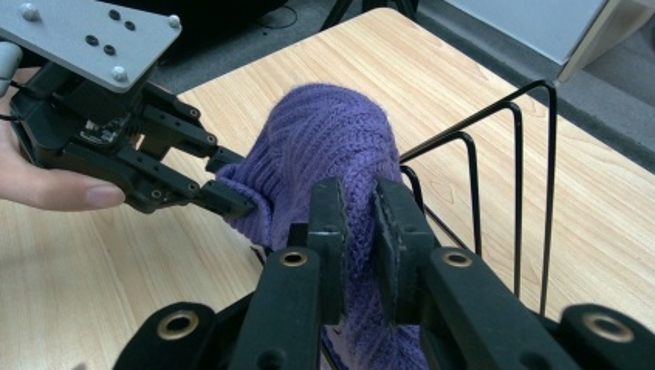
What's the range from the camera to the beanie at pixel (x=356, y=223)?
9.7 centimeters from the camera.
What's the range from the camera to the point at (x=160, y=259)?
30.6 centimeters from the camera.
What's the range from the camera to the point at (x=96, y=197)?
18.0 centimeters from the camera.
What's the range from the camera to the point at (x=360, y=17)?
51.1 centimeters from the camera.
